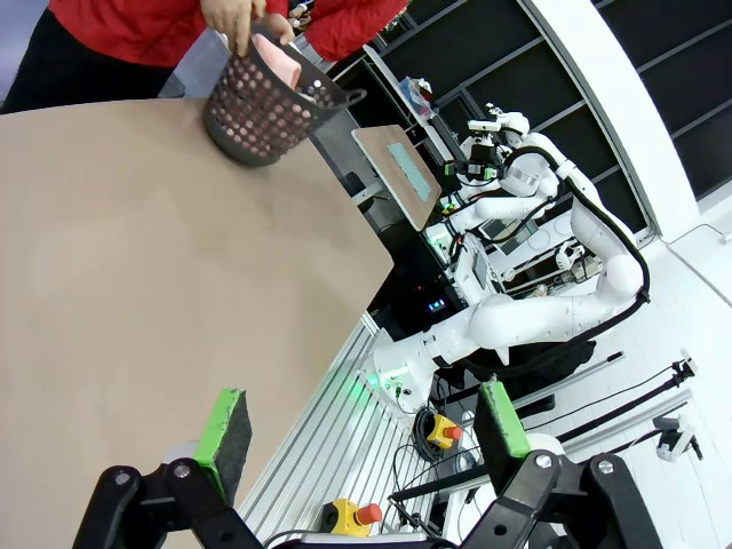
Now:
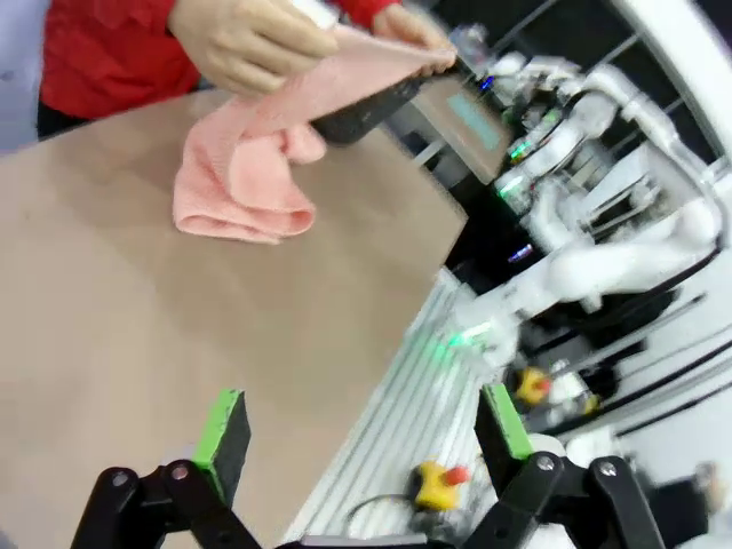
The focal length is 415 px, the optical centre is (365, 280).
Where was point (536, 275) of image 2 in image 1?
[457, 323]
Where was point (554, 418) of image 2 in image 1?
[463, 464]
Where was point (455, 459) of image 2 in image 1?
[368, 498]
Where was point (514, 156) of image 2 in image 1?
[447, 207]
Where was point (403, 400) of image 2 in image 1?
[318, 436]
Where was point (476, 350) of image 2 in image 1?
[391, 392]
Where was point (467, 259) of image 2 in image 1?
[384, 305]
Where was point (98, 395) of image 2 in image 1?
[18, 393]
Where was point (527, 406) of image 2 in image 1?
[439, 449]
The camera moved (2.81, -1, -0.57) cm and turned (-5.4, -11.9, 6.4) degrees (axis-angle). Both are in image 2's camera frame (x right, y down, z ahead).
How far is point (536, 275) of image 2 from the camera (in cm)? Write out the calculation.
Match in image 1: (457, 323)
Lens distortion: too large to triangulate
Depth by eye ~ 95.9 cm
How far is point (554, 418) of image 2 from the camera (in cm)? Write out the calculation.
Match in image 1: (463, 464)
Lens distortion: too large to triangulate
Depth by eye ~ 109.3 cm
